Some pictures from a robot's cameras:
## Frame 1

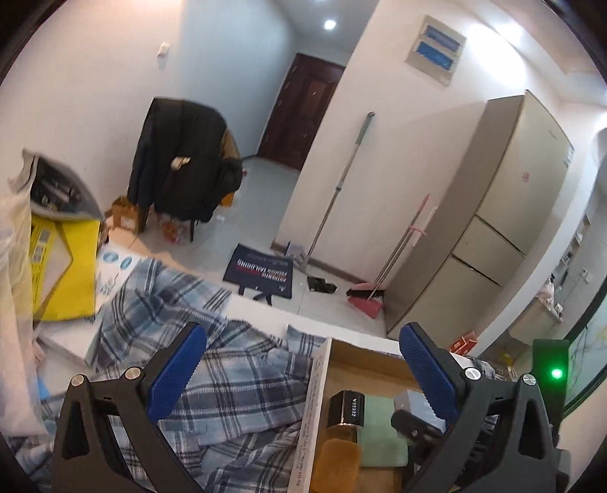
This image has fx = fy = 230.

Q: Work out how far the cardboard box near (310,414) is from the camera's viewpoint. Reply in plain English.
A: Looks like 18 cm.
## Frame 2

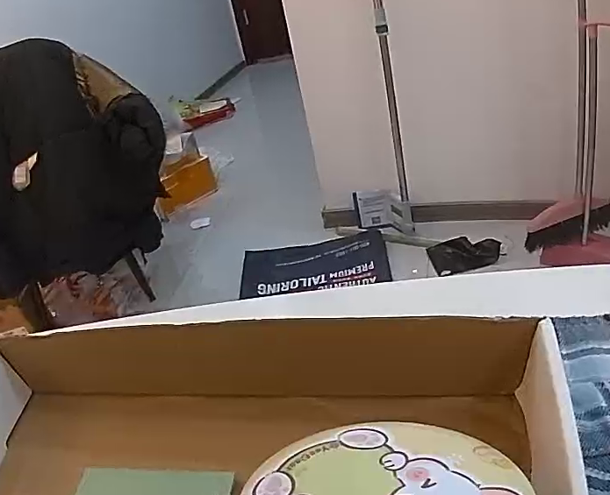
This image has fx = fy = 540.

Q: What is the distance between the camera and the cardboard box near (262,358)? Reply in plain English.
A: The depth is 19 cm.
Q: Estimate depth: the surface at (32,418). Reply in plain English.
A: Around 23 cm.
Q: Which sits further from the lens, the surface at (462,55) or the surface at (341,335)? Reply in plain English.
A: It's the surface at (462,55).
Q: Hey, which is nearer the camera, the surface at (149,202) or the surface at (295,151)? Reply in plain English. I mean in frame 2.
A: It looks like the surface at (149,202) is nearer.
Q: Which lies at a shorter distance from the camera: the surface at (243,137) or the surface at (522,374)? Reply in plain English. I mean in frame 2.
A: I'd say the surface at (522,374).
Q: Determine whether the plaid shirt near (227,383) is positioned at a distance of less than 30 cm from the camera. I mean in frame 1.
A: Yes.
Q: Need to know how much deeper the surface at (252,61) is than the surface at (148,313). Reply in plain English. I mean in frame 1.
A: Something like 185 cm.
